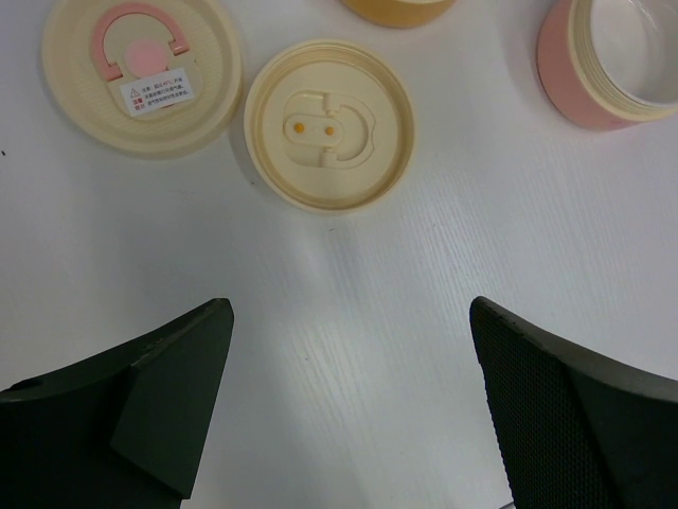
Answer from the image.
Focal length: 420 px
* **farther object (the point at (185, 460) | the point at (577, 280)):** The point at (577, 280).
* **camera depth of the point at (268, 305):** 28 centimetres.
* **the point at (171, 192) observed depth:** 27 centimetres.
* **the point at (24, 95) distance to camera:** 25 centimetres.
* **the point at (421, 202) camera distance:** 30 centimetres.
